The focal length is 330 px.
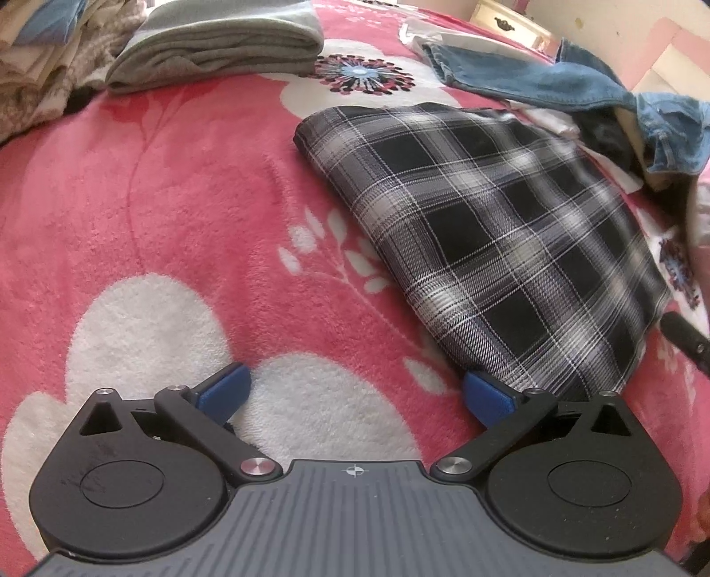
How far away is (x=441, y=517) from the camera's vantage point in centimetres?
4.7

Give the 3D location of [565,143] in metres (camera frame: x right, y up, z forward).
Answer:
(0.178, 0.129, 0.225)

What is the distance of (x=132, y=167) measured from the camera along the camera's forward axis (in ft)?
0.575

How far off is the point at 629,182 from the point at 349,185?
0.405 metres

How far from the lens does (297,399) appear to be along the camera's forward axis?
13.1 centimetres

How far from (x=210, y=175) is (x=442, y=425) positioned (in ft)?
0.617

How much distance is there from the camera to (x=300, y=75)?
0.880 ft

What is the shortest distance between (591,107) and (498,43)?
0.177m

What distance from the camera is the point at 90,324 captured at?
0.406 feet

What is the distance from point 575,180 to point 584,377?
5.95 inches

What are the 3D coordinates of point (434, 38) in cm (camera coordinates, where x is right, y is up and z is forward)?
(11.2, 36.8, 37.0)

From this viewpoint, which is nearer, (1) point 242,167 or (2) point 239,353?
(2) point 239,353

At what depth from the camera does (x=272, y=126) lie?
0.709 feet

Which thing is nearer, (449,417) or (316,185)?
(449,417)

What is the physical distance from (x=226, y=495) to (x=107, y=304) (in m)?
0.131

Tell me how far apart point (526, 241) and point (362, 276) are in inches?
3.56

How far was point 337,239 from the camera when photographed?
0.175m

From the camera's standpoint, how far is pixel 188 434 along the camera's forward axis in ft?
0.217

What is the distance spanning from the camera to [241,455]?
0.206ft

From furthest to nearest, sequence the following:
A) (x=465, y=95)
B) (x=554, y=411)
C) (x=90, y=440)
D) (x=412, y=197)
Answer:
1. (x=465, y=95)
2. (x=412, y=197)
3. (x=554, y=411)
4. (x=90, y=440)

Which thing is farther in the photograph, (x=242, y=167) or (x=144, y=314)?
(x=242, y=167)

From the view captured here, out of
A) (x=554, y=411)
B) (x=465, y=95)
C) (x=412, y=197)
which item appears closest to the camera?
(x=554, y=411)

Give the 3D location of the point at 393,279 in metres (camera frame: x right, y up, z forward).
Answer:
(0.018, 0.007, 0.169)
